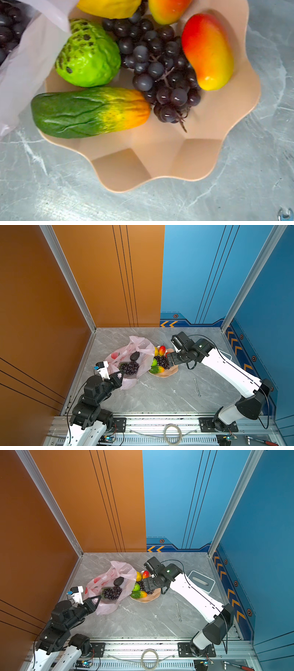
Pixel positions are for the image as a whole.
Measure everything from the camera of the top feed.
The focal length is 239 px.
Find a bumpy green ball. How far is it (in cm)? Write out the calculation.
Location: (87, 54)
Endpoints: (79, 86), (101, 27)
Apparent size = √((101 − 79)² + (86 − 27)²) = 63 px
Physical size ≈ 6.2 cm
Distance = focal length × physical size / apparent size = 239 × 6.2 / 63 = 23.5 cm
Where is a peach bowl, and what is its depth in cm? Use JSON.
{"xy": [174, 163], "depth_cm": 27.4}
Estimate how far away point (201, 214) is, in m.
0.32
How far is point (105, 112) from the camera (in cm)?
25.1
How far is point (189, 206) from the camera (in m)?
0.32
